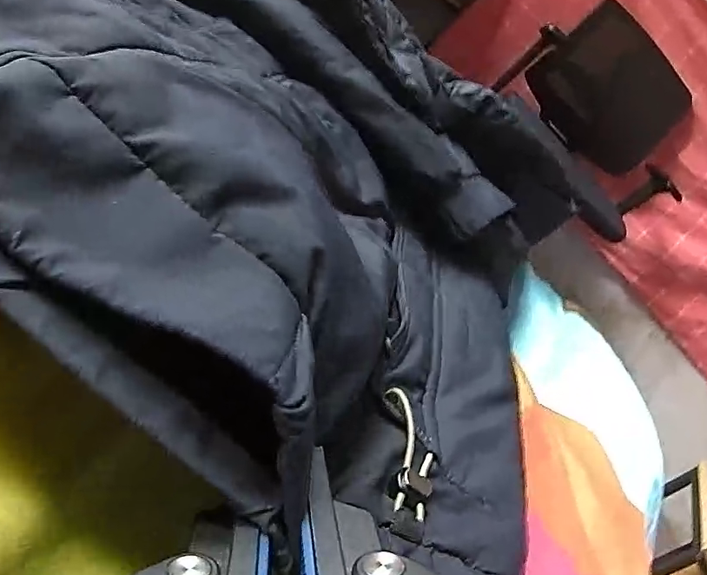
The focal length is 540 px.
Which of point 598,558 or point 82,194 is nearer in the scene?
point 82,194

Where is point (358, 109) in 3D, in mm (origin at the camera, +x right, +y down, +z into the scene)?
(6, -122, 351)

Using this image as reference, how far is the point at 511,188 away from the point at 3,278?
0.493 meters

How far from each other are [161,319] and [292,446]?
0.101 feet

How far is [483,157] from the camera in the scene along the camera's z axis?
1.582 ft

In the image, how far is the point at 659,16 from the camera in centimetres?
140.0

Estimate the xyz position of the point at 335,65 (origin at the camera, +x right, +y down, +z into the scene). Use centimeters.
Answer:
(-0.9, -15.5, 34.9)

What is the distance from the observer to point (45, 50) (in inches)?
3.76

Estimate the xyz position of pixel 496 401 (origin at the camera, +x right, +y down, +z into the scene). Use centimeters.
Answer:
(7.7, 5.9, 27.1)

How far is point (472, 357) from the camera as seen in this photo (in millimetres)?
287

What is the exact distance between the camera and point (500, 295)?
0.421 m

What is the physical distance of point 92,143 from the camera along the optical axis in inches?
3.62

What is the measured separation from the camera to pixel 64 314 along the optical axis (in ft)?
0.271

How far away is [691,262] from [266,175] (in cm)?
189.7

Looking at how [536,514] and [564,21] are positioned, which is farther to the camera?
[564,21]

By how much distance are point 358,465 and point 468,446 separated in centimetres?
7.1

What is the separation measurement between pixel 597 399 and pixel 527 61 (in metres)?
1.202

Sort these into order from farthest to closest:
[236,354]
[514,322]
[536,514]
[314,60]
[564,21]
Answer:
[564,21], [514,322], [314,60], [536,514], [236,354]

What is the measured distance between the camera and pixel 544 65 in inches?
58.25

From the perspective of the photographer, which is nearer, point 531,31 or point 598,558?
point 598,558

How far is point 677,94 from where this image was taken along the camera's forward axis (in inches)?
55.45

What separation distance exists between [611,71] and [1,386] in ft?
5.673

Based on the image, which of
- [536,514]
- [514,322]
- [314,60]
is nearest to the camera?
[536,514]
